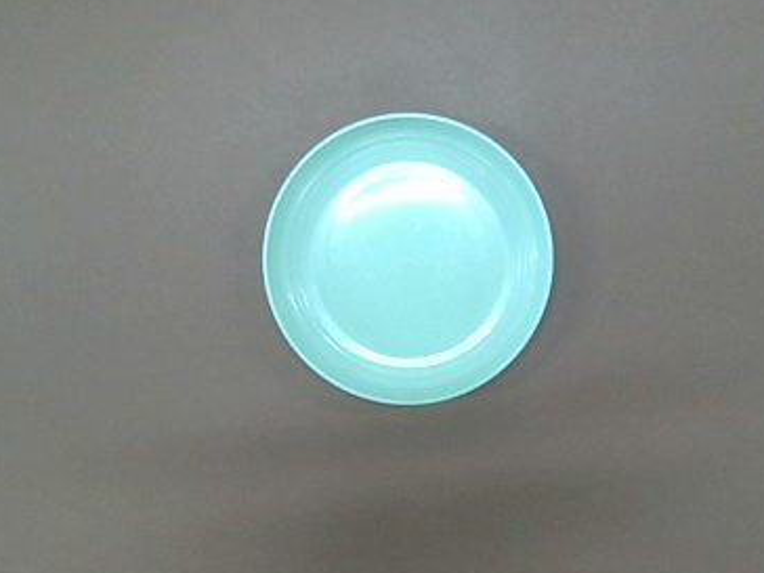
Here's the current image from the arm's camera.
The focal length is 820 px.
| distance from camera to the green plate (cm) | 56.8 |
| estimated width of the green plate (cm) | 19.9 |
